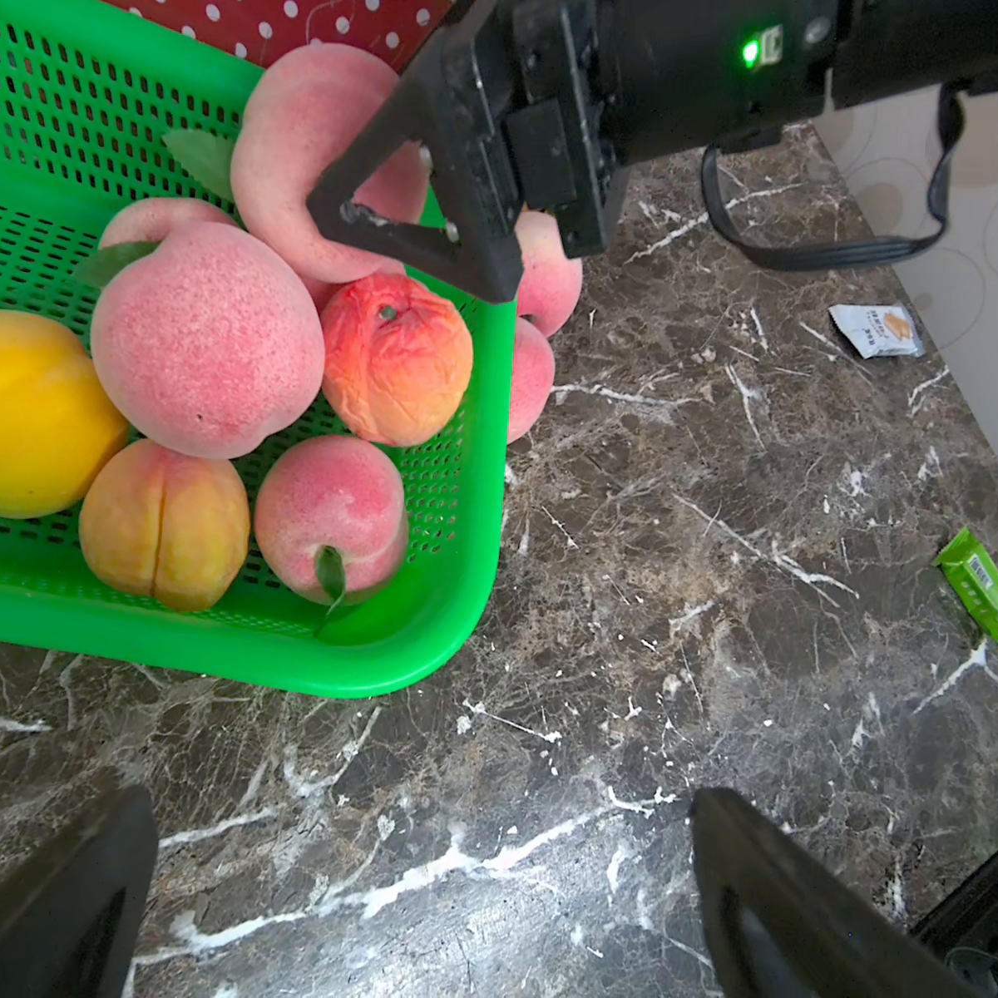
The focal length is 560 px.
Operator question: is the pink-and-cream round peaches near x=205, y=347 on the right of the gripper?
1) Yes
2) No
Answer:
2
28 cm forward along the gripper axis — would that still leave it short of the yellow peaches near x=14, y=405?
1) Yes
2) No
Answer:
2
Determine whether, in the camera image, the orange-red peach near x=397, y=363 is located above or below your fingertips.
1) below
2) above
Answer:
2
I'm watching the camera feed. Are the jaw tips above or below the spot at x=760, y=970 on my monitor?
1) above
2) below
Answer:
1
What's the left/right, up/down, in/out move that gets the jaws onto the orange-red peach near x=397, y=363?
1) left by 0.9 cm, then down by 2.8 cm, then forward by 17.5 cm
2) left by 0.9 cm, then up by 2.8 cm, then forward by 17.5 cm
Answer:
2
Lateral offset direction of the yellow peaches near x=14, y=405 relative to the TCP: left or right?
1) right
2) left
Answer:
2
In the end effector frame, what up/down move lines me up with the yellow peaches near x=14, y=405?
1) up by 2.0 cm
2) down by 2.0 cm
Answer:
1
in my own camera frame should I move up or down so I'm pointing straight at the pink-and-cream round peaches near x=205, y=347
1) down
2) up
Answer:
2
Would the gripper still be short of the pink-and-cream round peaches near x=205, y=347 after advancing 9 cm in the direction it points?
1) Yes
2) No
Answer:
1
